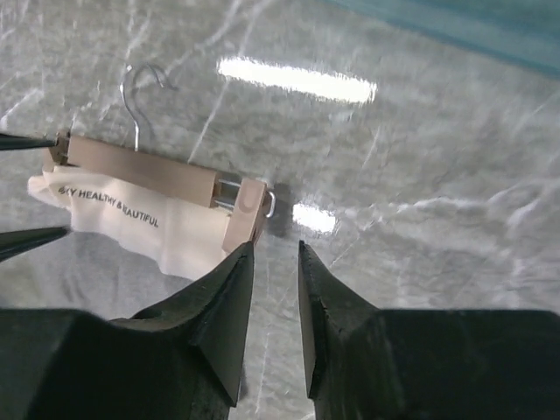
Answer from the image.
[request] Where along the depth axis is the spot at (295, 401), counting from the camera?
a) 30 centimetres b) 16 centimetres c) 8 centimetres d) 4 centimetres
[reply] a
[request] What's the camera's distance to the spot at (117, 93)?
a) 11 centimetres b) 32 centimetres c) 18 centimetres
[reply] b
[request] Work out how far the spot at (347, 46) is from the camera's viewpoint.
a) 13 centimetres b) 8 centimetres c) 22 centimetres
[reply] c
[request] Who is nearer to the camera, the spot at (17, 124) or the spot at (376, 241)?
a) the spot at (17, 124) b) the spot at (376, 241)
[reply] b
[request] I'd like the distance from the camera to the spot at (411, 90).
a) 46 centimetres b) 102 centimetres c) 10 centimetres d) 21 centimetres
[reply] d
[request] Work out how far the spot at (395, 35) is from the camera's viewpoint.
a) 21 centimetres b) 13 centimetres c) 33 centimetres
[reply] a
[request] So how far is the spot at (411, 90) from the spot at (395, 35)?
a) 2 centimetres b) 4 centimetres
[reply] b
